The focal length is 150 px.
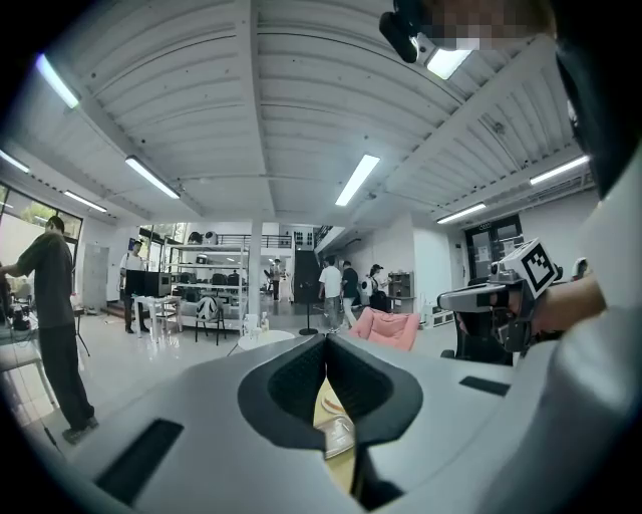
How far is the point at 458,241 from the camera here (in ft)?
11.925

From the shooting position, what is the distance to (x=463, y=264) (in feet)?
11.579

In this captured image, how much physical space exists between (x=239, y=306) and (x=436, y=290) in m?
4.438

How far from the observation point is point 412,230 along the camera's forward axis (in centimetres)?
328.4

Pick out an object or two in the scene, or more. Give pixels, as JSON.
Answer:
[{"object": "container", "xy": [340, 435]}]

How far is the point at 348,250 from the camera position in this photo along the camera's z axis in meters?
5.766

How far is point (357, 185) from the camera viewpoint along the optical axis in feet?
6.563

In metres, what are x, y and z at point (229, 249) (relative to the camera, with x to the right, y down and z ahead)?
(-2.076, -0.195, 3.037)

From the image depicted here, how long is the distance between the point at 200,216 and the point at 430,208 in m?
5.763

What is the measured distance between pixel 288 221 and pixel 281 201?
61.4 centimetres

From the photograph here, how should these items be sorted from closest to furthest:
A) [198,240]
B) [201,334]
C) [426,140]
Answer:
[426,140] < [201,334] < [198,240]

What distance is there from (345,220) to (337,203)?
1.477 metres

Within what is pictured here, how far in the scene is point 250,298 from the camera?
3.180 metres

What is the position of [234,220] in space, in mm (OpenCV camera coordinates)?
(-2241, -957, 3445)

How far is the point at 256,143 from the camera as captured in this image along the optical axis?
1439 millimetres

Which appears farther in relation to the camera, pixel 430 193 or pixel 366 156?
pixel 430 193

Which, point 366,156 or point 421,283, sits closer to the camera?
point 366,156

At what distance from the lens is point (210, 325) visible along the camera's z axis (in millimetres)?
2553
